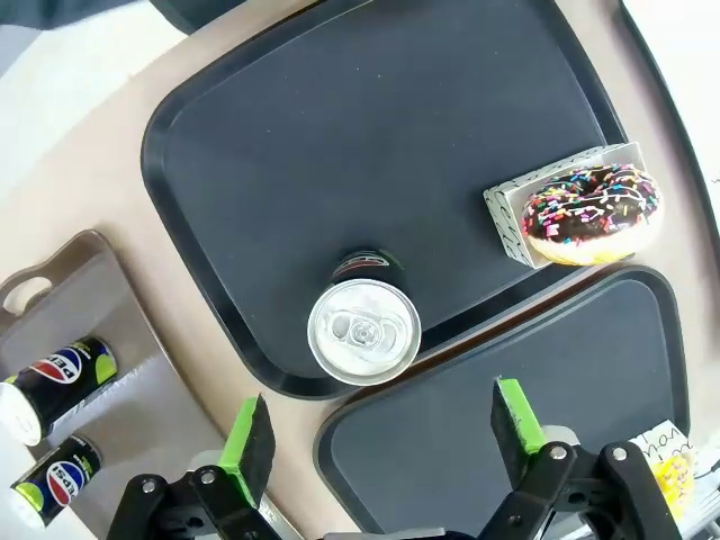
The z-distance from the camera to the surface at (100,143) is 10.7 inches.
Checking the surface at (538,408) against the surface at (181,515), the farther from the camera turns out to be the surface at (538,408).
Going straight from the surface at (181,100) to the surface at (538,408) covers 15.1 inches.
